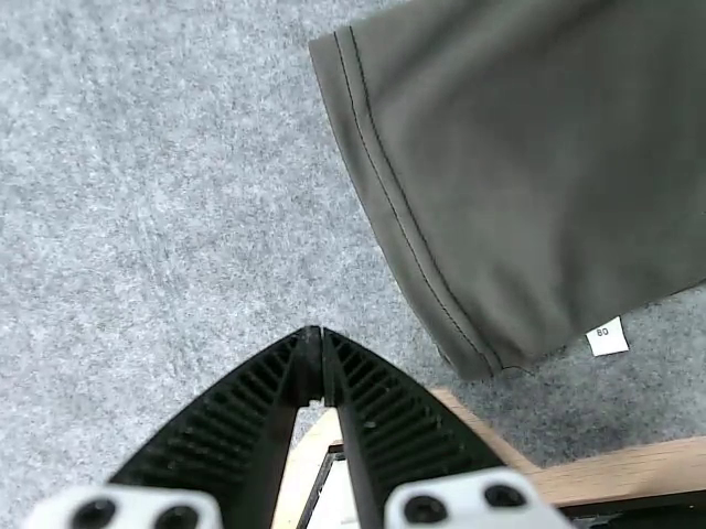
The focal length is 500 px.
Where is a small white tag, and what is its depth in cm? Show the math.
Position in the image: (605, 334)
Opposite edges: (589, 343), (623, 333)
Size in pixels = √((623 − 589)² + (343 − 333)²) = 35 px
Physical size ≈ 1.5 cm
Distance from the camera = focal length × physical size ÷ size in pixels = 500 × 1.5 ÷ 35 = 21.4 cm
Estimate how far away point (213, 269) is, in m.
0.24
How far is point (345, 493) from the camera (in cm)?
25.6
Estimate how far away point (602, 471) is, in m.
0.24
